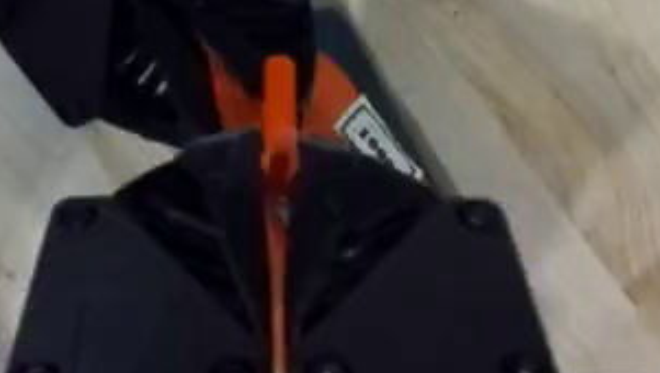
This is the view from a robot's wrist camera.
**Question:** Which of point x=209, y=349 and point x=343, y=31 is at the front, depth-wise?
**Answer:** point x=209, y=349

**Question:** How much distance separates the camera from point x=509, y=189 (cm)?
**Answer:** around 33.9 cm

**Question:** Estimate how far from the lens point x=25, y=220 is. Use cm.
**Answer:** around 34.6 cm

**Question:** How far apart, point to point, are point x=25, y=220 and point x=20, y=40 (cm)?
**Answer:** around 15.1 cm

